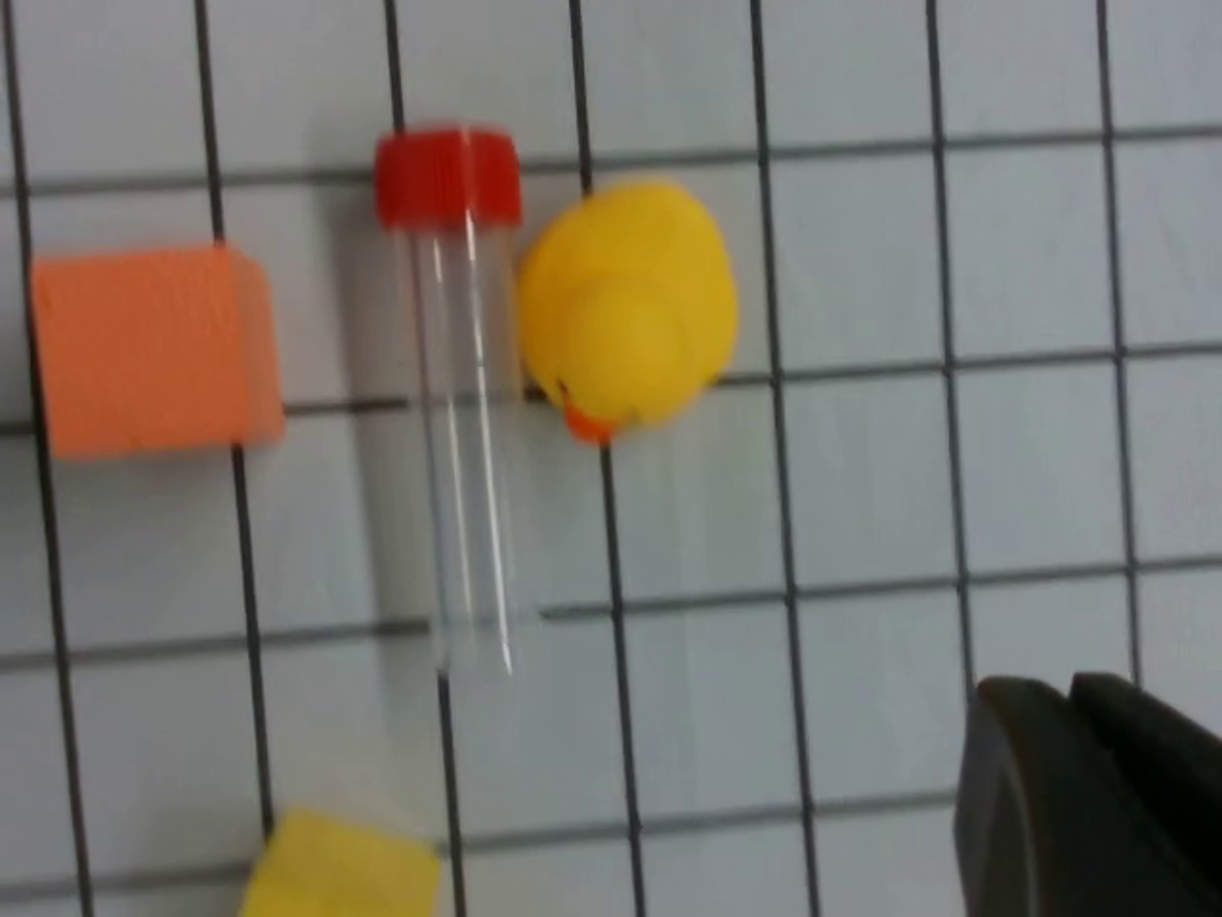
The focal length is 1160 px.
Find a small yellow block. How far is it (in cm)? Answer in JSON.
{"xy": [335, 868], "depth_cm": 24.9}
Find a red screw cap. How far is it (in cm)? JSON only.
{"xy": [449, 178], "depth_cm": 24.5}
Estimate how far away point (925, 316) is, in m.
0.280
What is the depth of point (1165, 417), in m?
0.284
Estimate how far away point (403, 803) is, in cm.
27.1
